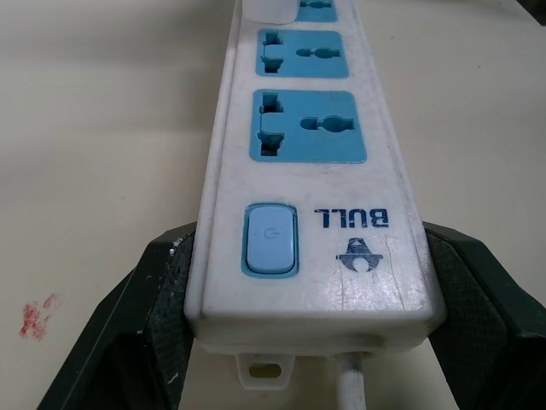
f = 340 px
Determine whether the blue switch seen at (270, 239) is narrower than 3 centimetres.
yes

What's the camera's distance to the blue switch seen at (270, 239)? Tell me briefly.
The blue switch seen at (270, 239) lies at roughly 7.6 centimetres from the camera.

